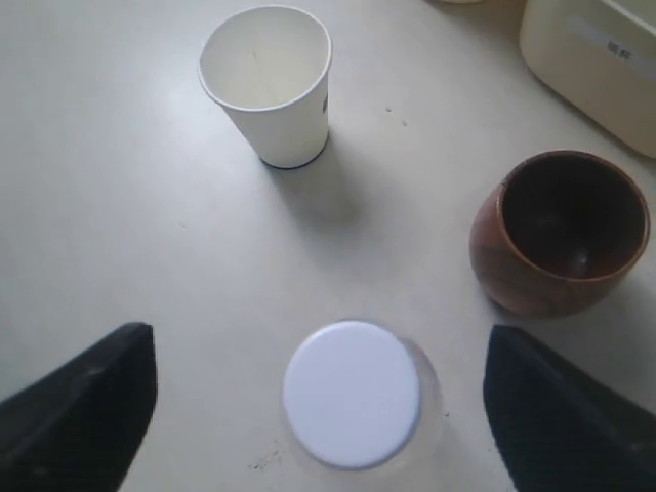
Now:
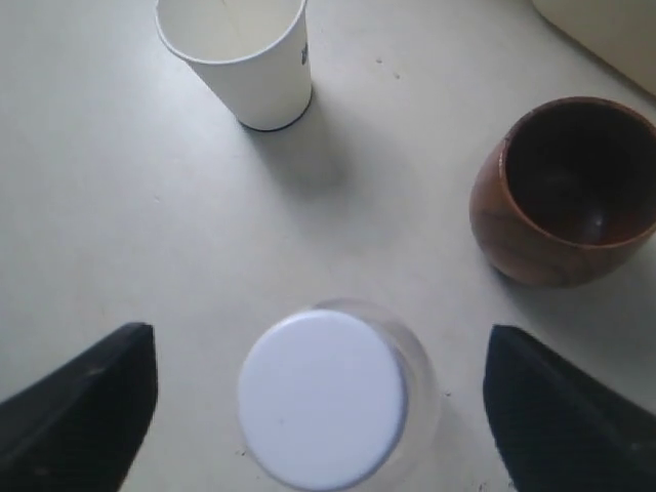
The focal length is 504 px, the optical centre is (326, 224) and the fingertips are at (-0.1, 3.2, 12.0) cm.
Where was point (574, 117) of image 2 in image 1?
[562, 168]
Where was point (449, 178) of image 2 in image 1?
[450, 217]
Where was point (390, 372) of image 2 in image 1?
[409, 372]
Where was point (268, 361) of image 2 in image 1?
[308, 361]
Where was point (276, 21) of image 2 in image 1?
[298, 74]
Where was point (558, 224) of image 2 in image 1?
[547, 260]
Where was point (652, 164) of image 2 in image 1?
[629, 211]
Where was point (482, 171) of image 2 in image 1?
[480, 212]
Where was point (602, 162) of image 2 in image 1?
[586, 207]
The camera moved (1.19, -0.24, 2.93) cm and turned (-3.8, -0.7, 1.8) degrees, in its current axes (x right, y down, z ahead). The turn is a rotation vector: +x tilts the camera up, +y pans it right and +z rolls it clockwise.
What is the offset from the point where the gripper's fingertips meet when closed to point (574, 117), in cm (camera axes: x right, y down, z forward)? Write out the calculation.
In image 1: (562, 168)
Lens distortion: small
With the camera's turn undone = (562, 168) rotated by (3.8, 0.7, -1.8) degrees = (570, 126)
Shift in y = 126 - 117 = 9 px, too small to triangulate
Depth: about 21.7 cm
Right of the camera = (x - centre x) * depth / focal length = (574 - 326) * 21.7 / 504 = 10.7 cm
Down from the camera = (y - centre y) * depth / focal length = (117 - 224) * 21.7 / 504 = -4.6 cm
Offset = (right, down, depth) - fingertips = (10.7, -4.6, 21.7) - (-0.1, 3.2, 12.0) = (10.8, -7.8, 9.7) cm
Between the fingers? no
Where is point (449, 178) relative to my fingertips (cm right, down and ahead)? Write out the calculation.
In image 1: (450, 217)
Lens distortion: small
With the camera's turn undone = (450, 217) rotated by (3.8, 0.7, -1.8) degrees = (456, 179)
Shift in x = 456 - 449 = 7 px, too small to triangulate
Depth: about 28.8 cm
Right of the camera = (x - centre x) * depth / focal length = (449 - 326) * 28.8 / 504 = 7.0 cm
Down from the camera = (y - centre y) * depth / focal length = (178 - 224) * 28.8 / 504 = -2.6 cm
Offset = (right, down, depth) - fingertips = (7.0, -2.6, 28.8) - (-0.1, 3.2, 12.0) = (7.1, -5.8, 16.8) cm
Between the fingers? no
